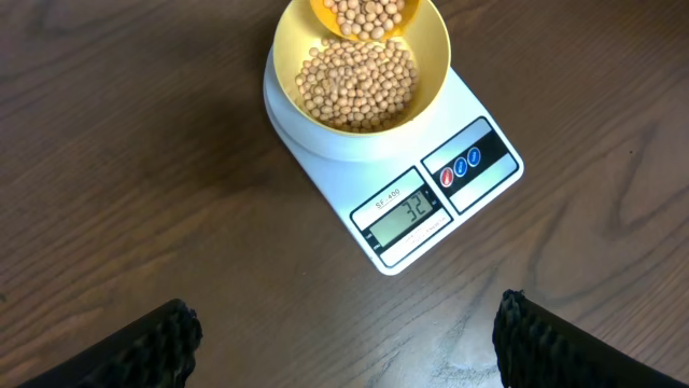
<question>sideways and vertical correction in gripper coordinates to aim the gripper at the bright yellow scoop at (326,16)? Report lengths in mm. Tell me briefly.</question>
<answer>You'd move 14 mm to the left and 76 mm up.</answer>
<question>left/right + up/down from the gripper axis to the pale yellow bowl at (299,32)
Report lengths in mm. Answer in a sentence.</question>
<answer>Move the gripper 34 mm to the left and 66 mm up.</answer>
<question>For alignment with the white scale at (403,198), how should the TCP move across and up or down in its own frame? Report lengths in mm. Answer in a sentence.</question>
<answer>It's 45 mm to the right and 56 mm down in the gripper's frame.</answer>
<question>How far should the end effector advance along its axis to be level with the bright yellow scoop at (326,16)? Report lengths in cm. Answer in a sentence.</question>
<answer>Measured along the approach axis, the fingertips are short of the bright yellow scoop at (326,16) by 20.0 cm.</answer>
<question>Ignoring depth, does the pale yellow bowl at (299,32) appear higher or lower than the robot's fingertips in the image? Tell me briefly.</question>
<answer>In the image, the pale yellow bowl at (299,32) appears higher than the robot's fingertips.</answer>
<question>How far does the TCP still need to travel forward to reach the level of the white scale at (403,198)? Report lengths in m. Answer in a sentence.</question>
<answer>Along the gripper's pointing direction, the white scale at (403,198) lies ahead of the fingertips by 0.182 m.</answer>
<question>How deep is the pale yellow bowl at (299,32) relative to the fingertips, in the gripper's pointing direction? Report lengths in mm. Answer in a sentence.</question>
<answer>The fingertips would come level with the pale yellow bowl at (299,32) after a forward move of 204 mm.</answer>
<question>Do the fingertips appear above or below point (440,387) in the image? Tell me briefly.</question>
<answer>The fingertips appear above point (440,387) in the image.</answer>
